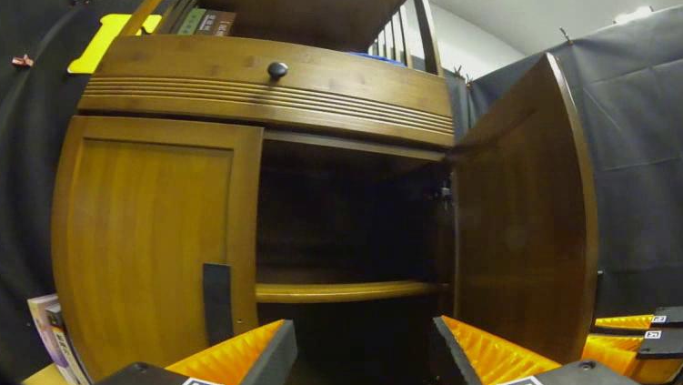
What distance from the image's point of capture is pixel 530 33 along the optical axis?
1728 millimetres

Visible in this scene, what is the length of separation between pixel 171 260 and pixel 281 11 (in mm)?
792

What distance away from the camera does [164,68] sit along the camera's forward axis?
0.313m

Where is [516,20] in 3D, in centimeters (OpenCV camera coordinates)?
(138.4, -157.1, 163.9)

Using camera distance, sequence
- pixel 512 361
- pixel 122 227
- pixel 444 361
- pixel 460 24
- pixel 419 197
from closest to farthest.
pixel 512 361 → pixel 444 361 → pixel 122 227 → pixel 419 197 → pixel 460 24

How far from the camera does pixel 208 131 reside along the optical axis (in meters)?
0.322

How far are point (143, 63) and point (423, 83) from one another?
436mm

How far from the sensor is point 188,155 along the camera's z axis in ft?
1.028

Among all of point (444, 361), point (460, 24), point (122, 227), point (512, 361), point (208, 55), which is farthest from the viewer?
point (460, 24)

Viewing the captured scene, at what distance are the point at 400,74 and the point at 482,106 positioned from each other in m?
1.066

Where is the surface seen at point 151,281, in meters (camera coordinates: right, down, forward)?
(-0.226, 0.121, 0.277)

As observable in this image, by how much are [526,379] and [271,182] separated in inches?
25.61

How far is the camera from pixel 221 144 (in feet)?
1.072

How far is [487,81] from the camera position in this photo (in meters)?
1.231

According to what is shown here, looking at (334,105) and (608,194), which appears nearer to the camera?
(334,105)

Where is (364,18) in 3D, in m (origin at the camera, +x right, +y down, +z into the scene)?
(0.059, -0.584, 0.720)

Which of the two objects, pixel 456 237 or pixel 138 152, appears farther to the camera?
pixel 456 237

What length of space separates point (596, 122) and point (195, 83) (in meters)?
1.129

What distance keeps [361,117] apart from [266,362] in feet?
1.136

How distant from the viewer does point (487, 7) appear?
159.7 cm

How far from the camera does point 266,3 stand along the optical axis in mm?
647

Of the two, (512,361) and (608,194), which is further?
(608,194)

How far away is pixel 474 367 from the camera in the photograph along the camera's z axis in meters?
0.085
